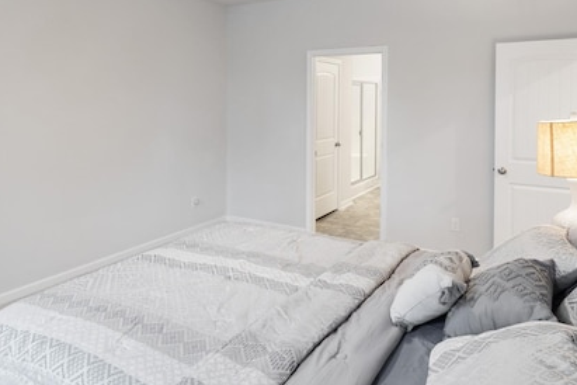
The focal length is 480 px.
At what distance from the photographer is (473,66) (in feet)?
13.3

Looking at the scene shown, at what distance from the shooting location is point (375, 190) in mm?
8116

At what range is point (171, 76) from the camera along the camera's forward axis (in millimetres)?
4676

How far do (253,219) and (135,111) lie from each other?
1.86 meters

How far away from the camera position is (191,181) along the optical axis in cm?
508

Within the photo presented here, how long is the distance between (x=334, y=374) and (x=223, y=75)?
175 inches

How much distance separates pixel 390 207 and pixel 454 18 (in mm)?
1771

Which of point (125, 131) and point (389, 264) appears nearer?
point (389, 264)

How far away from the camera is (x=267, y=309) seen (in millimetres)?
1874

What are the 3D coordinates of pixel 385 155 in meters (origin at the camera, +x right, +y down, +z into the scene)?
(0.91, -0.36, 4.53)

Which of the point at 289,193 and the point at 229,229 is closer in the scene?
the point at 229,229

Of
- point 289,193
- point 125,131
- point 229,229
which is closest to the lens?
point 229,229

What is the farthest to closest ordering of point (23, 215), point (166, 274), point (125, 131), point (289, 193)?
point (289, 193)
point (125, 131)
point (23, 215)
point (166, 274)

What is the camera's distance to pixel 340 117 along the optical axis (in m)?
6.51

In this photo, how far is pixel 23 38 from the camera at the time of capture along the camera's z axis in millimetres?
3348

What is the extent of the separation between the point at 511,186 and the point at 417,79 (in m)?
1.22

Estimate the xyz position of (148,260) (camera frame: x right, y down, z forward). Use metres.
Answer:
(-0.69, 0.33, 2.37)

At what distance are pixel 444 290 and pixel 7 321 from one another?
1543mm

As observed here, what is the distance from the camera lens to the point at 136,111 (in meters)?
4.33

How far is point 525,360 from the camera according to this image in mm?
1087

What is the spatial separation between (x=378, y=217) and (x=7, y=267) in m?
4.26

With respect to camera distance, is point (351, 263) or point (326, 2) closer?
point (351, 263)

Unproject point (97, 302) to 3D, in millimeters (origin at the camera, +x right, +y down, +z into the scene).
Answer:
(-738, 422, 1864)
